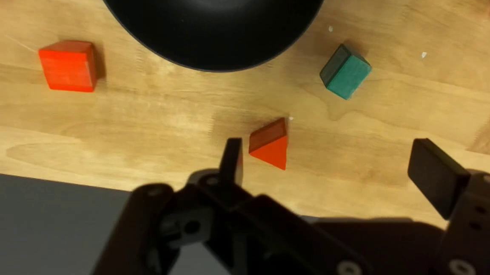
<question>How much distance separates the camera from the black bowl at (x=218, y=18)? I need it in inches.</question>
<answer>It's 11.5 in away.</answer>
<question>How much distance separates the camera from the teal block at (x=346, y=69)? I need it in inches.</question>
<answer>It's 11.5 in away.</answer>
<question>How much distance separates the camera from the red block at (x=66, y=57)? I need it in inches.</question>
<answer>It's 10.9 in away.</answer>
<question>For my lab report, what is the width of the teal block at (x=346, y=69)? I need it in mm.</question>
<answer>My estimate is 40 mm.</answer>
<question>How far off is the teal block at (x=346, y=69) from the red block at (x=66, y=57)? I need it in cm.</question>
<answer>About 25.2 cm, straight-line.</answer>
